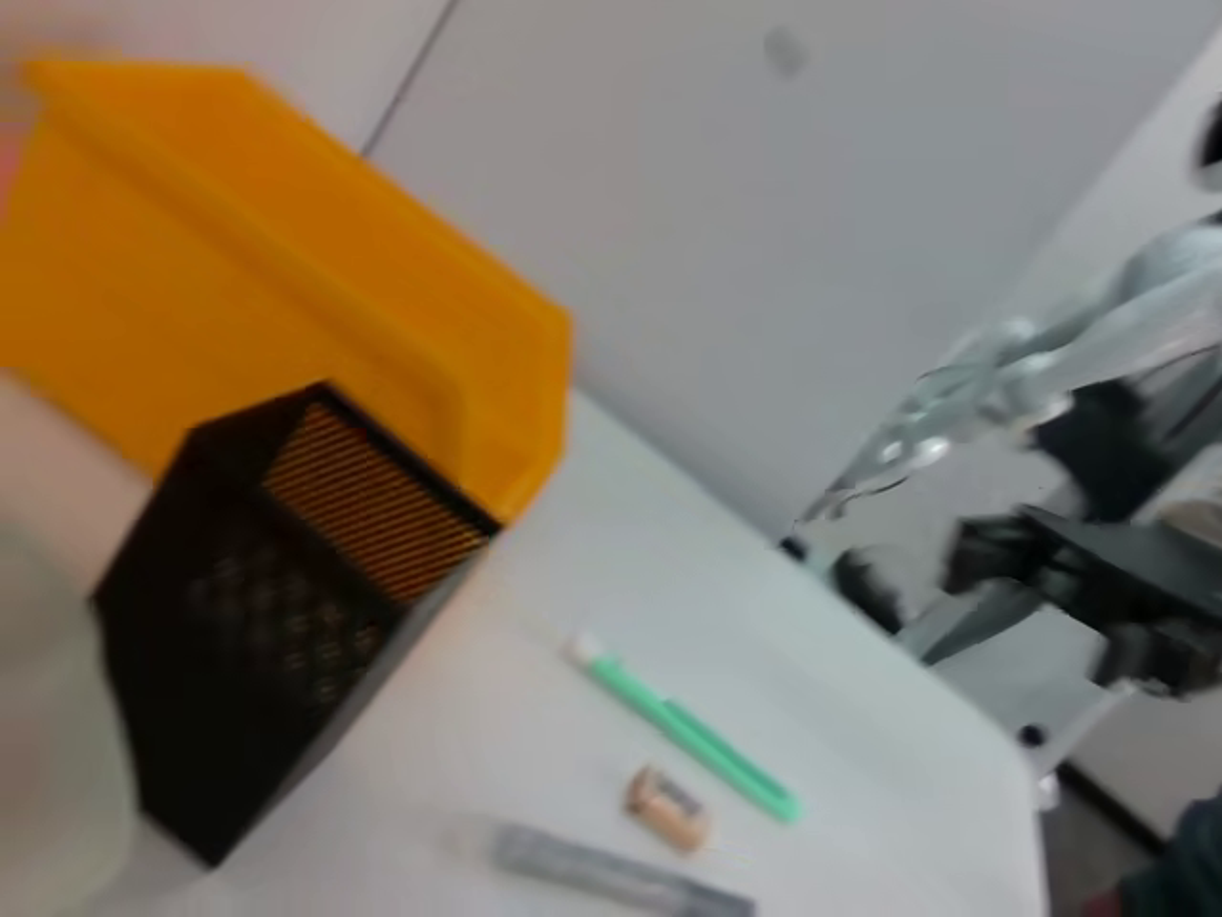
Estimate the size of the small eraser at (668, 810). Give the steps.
Actual span ~ 3.5 cm
Endpoints: (633, 782), (705, 839)
Span in pixels = sqrt((705 - 633)**2 + (839 - 782)**2) = 92 px
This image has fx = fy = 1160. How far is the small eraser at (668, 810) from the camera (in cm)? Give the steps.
Depth = focal length * actual span / span in pixels = 1160 * 3.5 / 92 = 44.1 cm
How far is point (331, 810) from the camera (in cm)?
37.1
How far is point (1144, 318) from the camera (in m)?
1.733
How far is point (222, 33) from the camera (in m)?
0.575
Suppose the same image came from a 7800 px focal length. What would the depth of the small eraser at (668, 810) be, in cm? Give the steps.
Depth = focal length * actual span / span in pixels = 7800 * 3.5 / 92 = 296.7 cm
